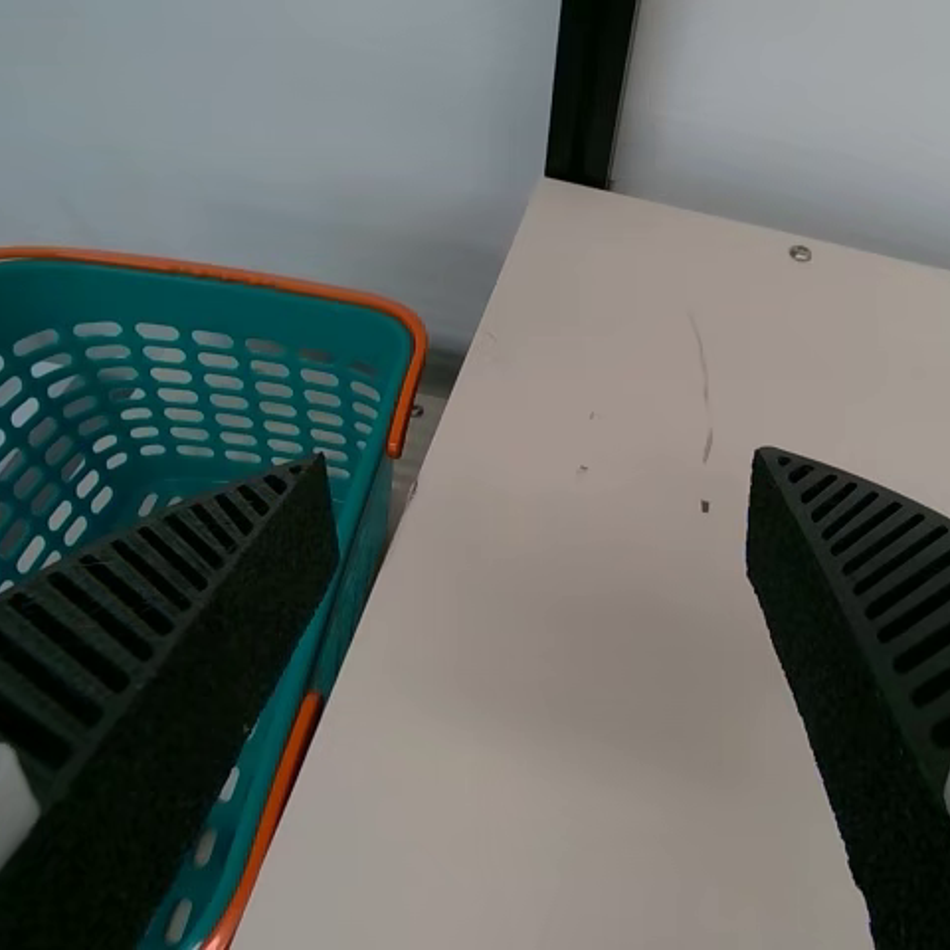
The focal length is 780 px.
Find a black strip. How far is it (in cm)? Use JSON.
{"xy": [594, 40], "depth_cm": 42.6}
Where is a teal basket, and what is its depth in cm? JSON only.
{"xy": [131, 384], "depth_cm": 51.6}
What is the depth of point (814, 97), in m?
0.47
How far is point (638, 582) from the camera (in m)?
0.33
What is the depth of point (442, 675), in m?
0.29
